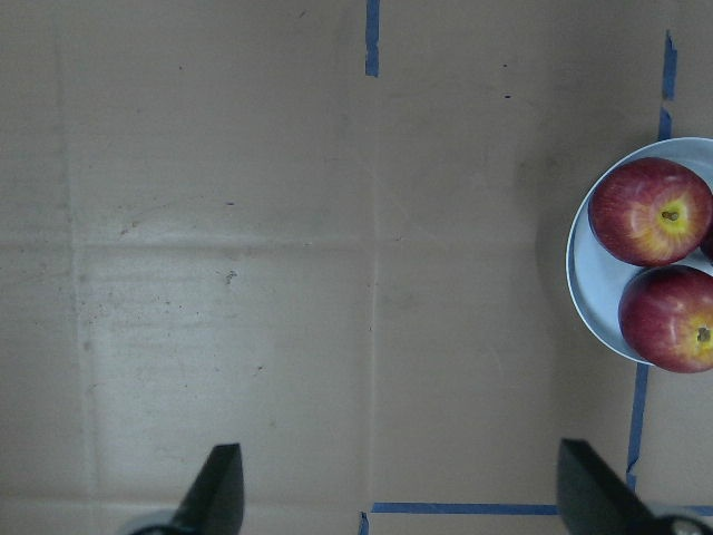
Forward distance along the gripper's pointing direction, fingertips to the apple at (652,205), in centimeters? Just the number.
20.3
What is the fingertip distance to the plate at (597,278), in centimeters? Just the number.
32.2
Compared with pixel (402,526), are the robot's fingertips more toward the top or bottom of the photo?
top
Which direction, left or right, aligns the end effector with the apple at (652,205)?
right
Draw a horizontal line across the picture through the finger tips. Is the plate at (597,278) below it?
no
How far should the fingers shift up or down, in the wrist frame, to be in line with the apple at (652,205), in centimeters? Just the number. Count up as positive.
+7.8
